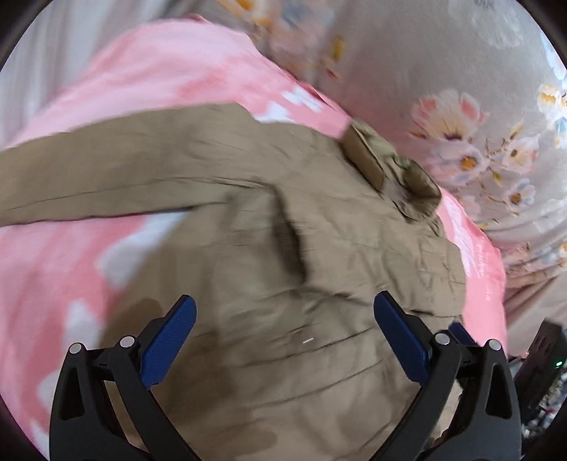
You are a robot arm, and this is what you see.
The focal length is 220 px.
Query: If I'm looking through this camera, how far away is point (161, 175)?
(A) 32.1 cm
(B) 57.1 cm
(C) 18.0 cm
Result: C
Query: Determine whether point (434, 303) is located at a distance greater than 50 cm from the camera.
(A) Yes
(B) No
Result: B
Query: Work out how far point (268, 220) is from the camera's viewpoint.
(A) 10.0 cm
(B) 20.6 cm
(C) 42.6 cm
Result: B
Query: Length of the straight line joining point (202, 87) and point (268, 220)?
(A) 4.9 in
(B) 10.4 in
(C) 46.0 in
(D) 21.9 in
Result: B
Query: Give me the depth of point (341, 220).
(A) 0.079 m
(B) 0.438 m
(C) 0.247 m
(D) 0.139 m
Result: C
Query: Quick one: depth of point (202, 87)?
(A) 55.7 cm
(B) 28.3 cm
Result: B
